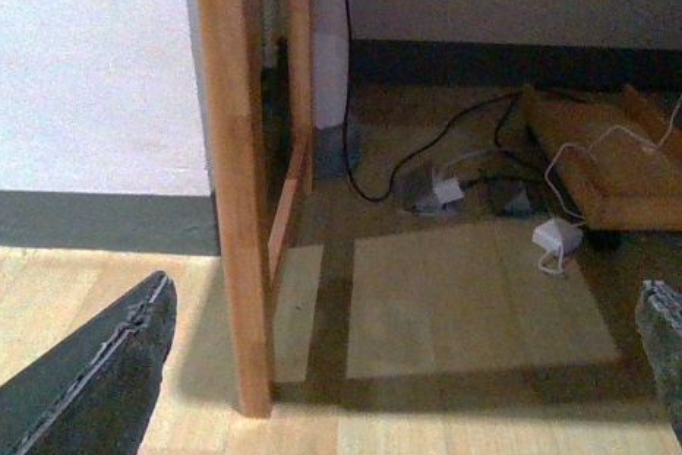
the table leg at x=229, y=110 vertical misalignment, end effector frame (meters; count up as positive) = -0.117
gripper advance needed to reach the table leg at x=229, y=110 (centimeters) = 35.1
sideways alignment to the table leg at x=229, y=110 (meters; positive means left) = 0.107
